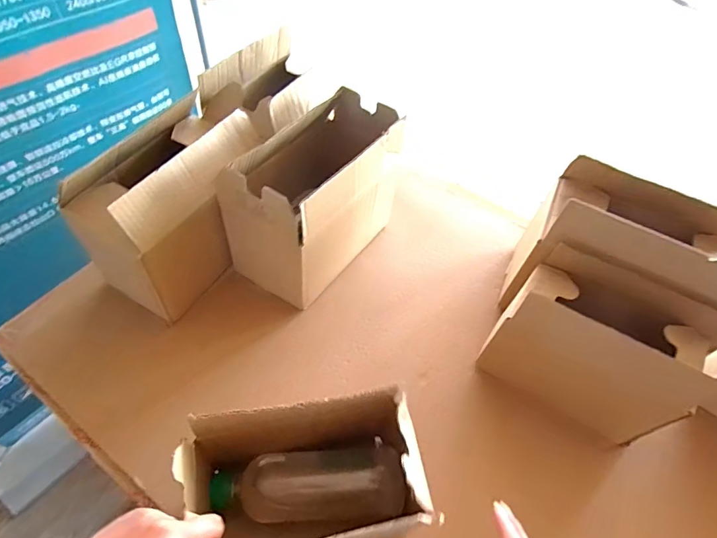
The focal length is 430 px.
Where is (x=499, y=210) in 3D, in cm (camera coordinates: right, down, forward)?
(26.0, -10.9, 80.4)

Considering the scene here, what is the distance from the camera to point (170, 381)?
0.555 metres

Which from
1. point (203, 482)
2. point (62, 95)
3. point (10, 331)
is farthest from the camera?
point (62, 95)

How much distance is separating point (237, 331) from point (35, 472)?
970 mm

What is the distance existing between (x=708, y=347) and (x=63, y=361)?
779mm

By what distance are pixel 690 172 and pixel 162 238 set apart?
2.494 meters

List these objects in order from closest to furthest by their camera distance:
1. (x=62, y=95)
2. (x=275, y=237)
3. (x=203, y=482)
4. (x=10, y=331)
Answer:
(x=203, y=482) < (x=275, y=237) < (x=10, y=331) < (x=62, y=95)

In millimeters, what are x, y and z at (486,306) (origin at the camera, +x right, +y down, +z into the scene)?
(198, 58, 681)

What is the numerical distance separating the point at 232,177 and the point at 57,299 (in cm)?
34.4

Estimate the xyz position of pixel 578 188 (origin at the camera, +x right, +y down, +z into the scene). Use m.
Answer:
(0.295, -0.108, 0.588)

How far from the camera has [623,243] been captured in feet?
1.629

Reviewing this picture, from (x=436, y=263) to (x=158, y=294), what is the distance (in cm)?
42.8

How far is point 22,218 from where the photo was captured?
2.596ft

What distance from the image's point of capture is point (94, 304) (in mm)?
595

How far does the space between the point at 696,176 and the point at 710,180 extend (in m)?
0.062

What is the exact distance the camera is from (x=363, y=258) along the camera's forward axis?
2.299ft

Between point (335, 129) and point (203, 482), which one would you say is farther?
point (335, 129)

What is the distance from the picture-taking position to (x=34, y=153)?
0.740 metres

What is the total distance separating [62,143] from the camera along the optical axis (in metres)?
0.769

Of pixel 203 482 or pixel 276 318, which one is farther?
pixel 276 318

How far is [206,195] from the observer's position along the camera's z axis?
0.526m

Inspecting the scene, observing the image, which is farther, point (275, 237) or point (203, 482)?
point (275, 237)

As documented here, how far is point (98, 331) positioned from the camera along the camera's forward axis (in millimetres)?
578
